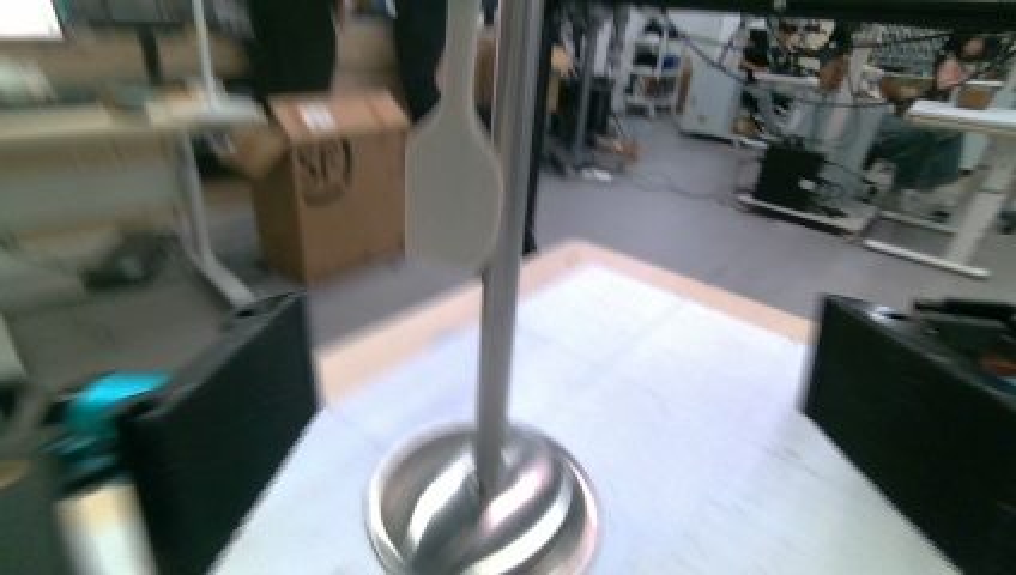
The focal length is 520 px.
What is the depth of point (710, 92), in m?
4.949
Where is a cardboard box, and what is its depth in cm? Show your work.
Location: (329, 192)
Endpoints: (330, 97), (330, 276)
Apparent size = 276 - 97 = 179 px
Real size ≈ 63.6 cm
Depth = focal length × real size / apparent size = 520 × 63.6 / 179 = 184.8 cm
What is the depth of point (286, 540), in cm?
30.2
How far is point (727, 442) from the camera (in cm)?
40.7
